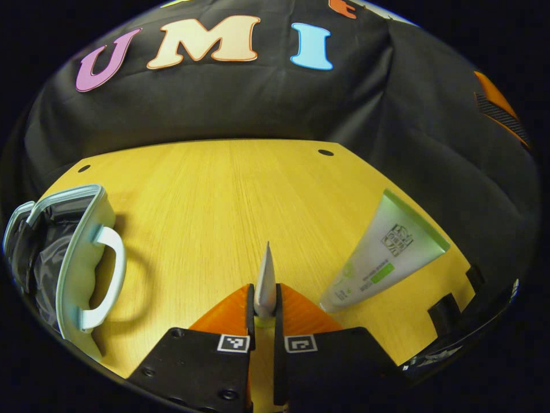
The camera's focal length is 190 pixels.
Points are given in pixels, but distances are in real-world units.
range the spot at pixel (384, 318) to the spot at pixel (147, 166)	60.2 centimeters
measured depth of the wooden table seen at (222, 189)	34.4 centimeters
the spot at pixel (147, 166)/the small pale tube seen at (266, 268) farther from lens	the spot at pixel (147, 166)
farther from camera (the spot at pixel (383, 286) vs the spot at pixel (360, 177))	the spot at pixel (360, 177)
Euclidean distance the wooden table seen at (222, 189) to the small pale tube seen at (266, 268)	26.7 centimeters
